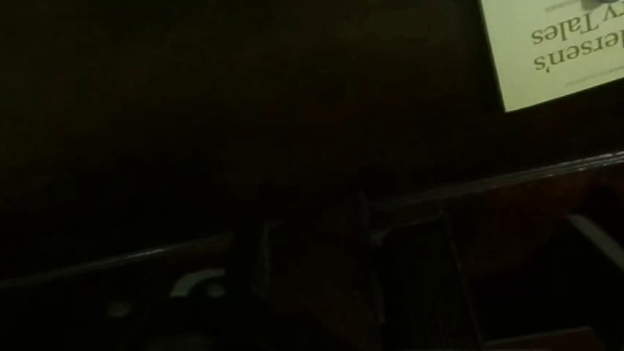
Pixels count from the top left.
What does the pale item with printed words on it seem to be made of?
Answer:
It seems to be made of paper or card.
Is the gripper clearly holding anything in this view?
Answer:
No, nothing can clearly be seen held in the gripper, though the lower part of the view is very dark.
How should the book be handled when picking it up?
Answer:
Grip gently, without bending the cover.
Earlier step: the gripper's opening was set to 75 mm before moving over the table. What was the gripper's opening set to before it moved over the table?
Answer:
The gripper's opening was set to 75 mm.
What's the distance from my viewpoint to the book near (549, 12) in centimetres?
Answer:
Approx. 32.0cm
